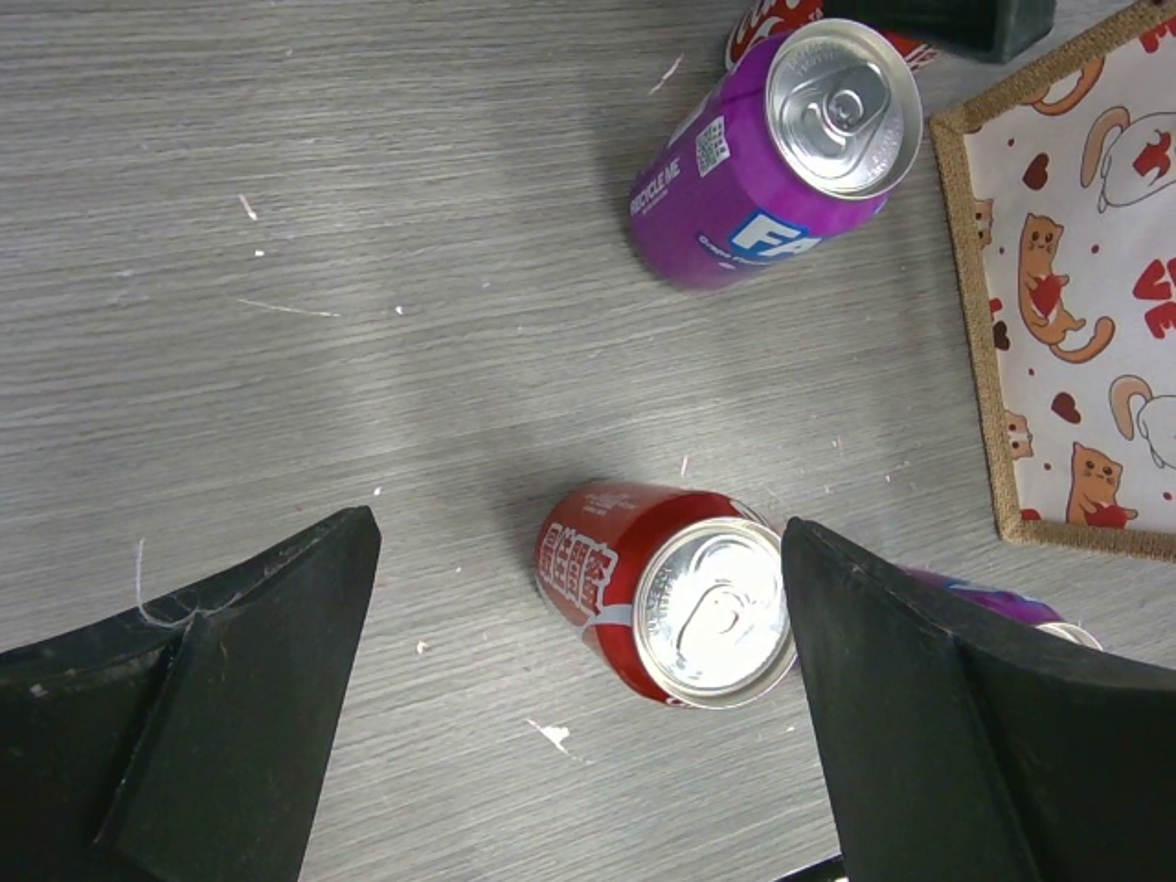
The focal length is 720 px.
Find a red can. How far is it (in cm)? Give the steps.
Pixel: (664, 574)
Opposite edges: (657, 699), (674, 489)
Span in pixels = sqrt((674 - 657)**2 + (699 - 489)**2) = 211 px
Actual span ~ 6.0 cm
Distance from the camera = focal length * actual span / span in pixels = 720 * 6.0 / 211 = 20.5 cm
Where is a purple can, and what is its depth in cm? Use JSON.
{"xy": [798, 146], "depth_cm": 20.9}
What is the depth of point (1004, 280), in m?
0.343
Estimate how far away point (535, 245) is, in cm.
30.2
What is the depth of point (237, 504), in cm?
27.2
